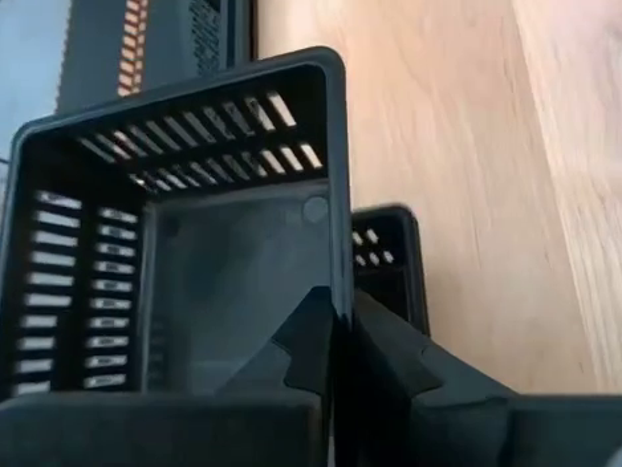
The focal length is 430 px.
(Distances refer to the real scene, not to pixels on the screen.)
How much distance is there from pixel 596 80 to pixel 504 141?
0.045m

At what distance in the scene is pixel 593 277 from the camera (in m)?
0.177

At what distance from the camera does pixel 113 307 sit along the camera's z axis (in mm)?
161

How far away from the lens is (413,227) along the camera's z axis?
0.508 ft

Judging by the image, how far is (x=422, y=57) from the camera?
0.770 feet

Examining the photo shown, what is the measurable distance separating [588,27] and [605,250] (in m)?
0.105

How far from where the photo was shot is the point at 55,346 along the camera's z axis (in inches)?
5.56

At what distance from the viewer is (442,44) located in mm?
231

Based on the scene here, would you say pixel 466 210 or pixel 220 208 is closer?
pixel 220 208

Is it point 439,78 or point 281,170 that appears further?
point 439,78

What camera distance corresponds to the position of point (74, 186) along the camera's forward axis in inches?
6.08

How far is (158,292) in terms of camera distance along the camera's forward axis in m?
0.170

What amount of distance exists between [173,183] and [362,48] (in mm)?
150

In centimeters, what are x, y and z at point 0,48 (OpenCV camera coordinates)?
(-175.2, -104.5, 235.7)

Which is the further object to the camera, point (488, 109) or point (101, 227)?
point (488, 109)

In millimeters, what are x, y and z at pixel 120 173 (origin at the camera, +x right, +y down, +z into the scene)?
(-73, -23, 161)

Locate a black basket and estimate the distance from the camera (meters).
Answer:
(333, 281), 0.095 meters

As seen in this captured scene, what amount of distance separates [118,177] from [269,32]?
0.579 feet
